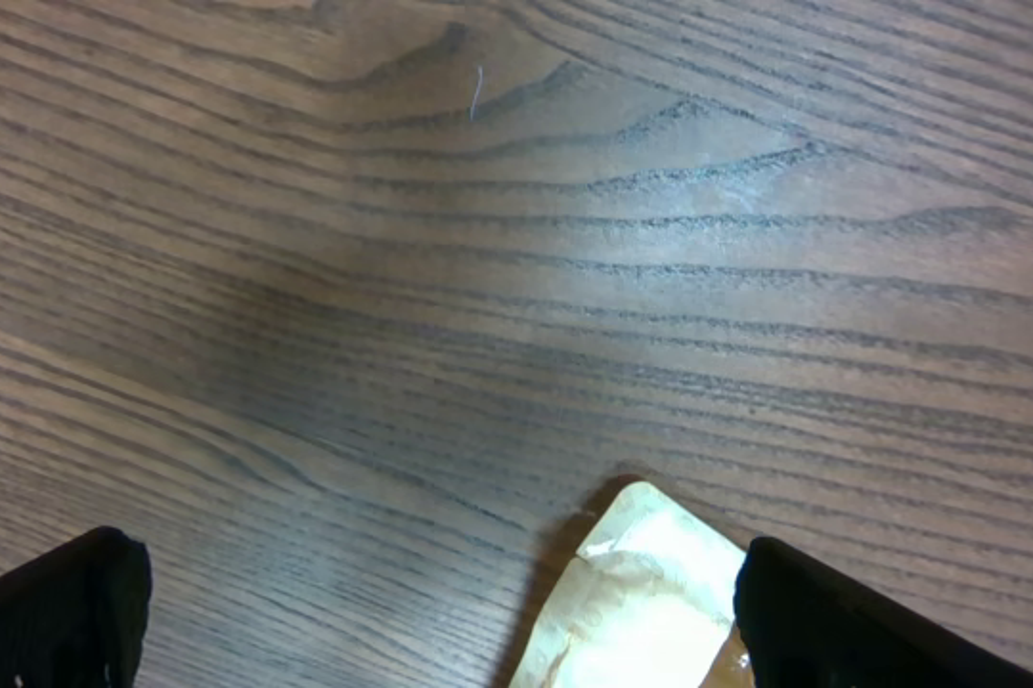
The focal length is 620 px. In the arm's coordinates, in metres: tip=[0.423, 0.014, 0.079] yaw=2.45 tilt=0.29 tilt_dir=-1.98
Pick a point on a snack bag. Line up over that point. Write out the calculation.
Snack bag: pixel (636, 593)
Spot straight below the gripper: (456, 413)
Gap right in the image ≈ 0.050 m
Gap up in the image ≈ -0.045 m
Image right, in the arm's axes = (cos(yaw), sin(yaw)) = (cos(2.45), sin(2.45)) = (-0.770, 0.638)
Image up, in the arm's axes = (-sin(yaw), cos(yaw)) = (-0.638, -0.770)
Move = gap right × image right + gap up × image up = 0.050 × (-0.770, 0.638) + (-0.045) × (-0.638, -0.770) = (-0.010, 0.067) m
New position = tip + move = (0.423, 0.014) + (-0.010, 0.067) = (0.413, 0.081) m
Distance to move = √((-0.010)² + 0.067²) = 0.068 m
Lined up to begin with (within 0.02 m)? 0.068 ≥ 0.02, so no
